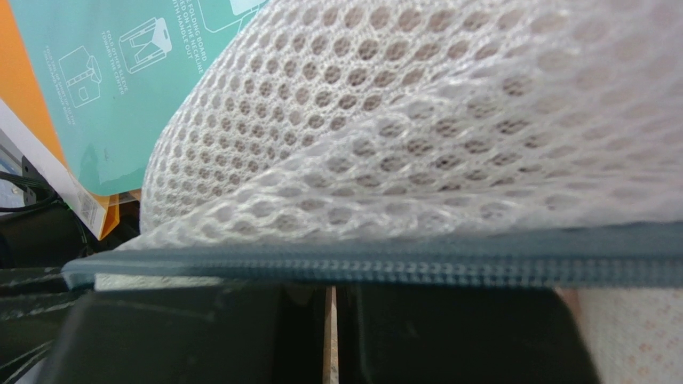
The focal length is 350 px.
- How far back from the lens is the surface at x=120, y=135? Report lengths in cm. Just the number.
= 24.6
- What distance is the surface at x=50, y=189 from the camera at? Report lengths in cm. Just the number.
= 33.0
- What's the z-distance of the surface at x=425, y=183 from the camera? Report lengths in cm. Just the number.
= 6.9
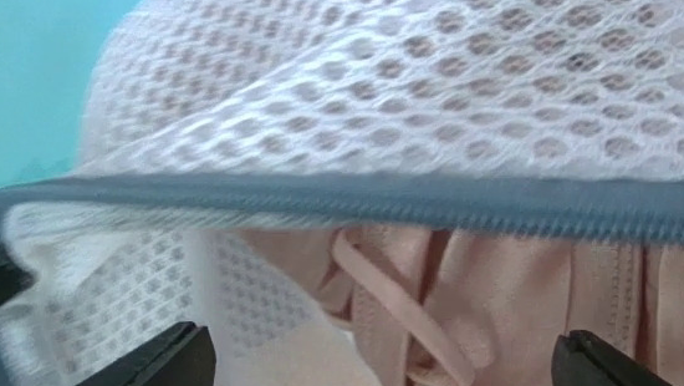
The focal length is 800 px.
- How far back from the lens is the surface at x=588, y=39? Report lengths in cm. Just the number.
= 9.5
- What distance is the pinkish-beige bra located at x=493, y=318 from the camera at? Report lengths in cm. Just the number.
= 19.8
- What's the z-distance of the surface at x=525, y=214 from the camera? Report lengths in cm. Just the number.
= 8.9
